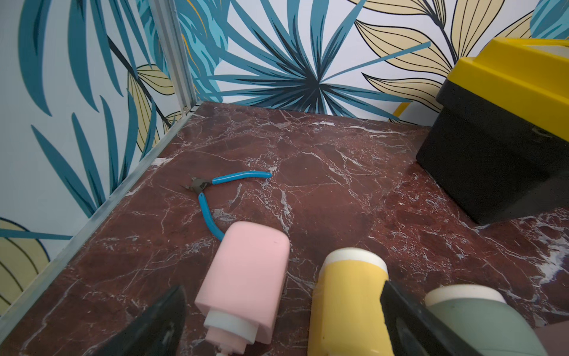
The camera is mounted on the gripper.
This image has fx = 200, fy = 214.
> How much should the hand move in the plane perpendicular to the gripper's axis to point right at the yellow sharpener at pixel (347, 301)?
0.040 m right / 0.036 m down
